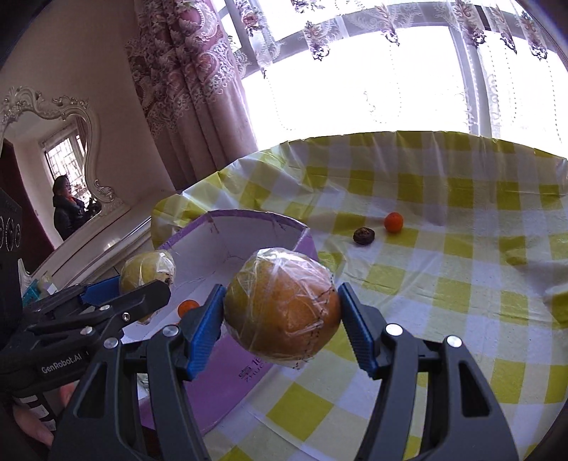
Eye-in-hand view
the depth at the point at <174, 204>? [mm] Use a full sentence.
The camera sees the point at <174, 204> at a depth of 384 millimeters.
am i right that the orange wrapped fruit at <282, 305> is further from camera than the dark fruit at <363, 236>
nope
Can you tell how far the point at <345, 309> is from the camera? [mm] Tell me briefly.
The point at <345, 309> is at a depth of 99 millimeters.
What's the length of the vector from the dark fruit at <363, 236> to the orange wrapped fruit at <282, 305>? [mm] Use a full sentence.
The real-world distance between the dark fruit at <363, 236> and the orange wrapped fruit at <282, 305> is approximately 325 millimeters.
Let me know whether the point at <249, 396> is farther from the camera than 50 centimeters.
nope
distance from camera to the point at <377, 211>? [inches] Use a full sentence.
The point at <377, 211> appears at a camera distance of 16.7 inches.
